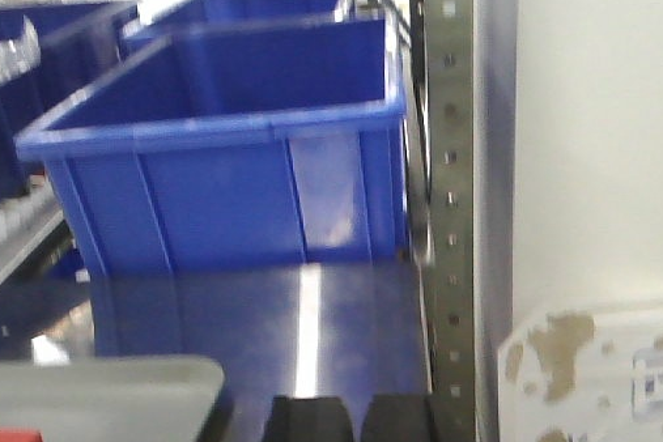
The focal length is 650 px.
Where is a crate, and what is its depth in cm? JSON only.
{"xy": [242, 148], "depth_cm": 57.3}
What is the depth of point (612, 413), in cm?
86.2
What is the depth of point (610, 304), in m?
0.817
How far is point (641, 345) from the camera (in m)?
0.835
